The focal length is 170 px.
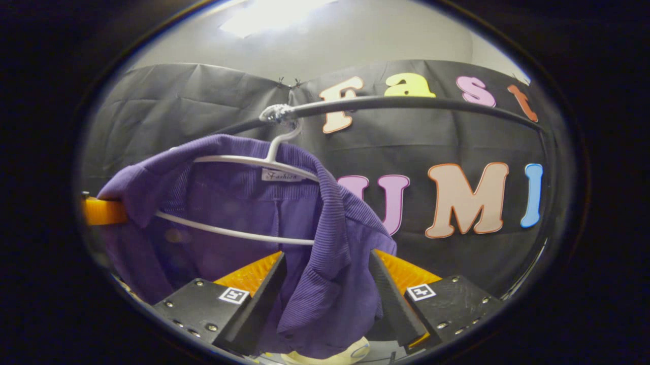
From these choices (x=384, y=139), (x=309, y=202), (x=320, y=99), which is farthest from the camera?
(x=320, y=99)

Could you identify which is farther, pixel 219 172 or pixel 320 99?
pixel 320 99

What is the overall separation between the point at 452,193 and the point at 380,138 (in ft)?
1.219

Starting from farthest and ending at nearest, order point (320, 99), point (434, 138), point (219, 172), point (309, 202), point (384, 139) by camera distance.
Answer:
1. point (320, 99)
2. point (384, 139)
3. point (434, 138)
4. point (309, 202)
5. point (219, 172)

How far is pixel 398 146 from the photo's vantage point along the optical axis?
1.854 ft

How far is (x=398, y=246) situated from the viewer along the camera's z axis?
527 millimetres

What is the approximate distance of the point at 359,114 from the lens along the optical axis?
68.1 cm

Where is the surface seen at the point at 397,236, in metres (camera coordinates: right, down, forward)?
(0.260, 0.212, 0.535)

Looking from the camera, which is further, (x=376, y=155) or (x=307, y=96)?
(x=307, y=96)

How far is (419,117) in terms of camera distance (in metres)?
0.519

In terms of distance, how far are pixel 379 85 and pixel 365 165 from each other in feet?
1.595

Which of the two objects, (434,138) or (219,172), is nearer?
(219,172)

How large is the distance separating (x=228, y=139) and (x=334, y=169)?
59.9cm

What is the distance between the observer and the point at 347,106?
17.1 cm

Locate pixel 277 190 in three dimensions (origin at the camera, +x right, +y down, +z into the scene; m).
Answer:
(-0.055, 0.006, 0.176)

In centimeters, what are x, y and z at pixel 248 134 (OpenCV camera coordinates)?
(-38.8, -29.5, 70.0)

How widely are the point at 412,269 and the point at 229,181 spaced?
0.191m

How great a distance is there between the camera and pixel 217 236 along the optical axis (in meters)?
0.134

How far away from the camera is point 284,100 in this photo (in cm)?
94.9

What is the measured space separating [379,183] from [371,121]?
1.024 ft

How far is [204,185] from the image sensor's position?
135mm

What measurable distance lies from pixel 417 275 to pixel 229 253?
17.5 cm

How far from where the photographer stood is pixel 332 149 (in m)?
0.748
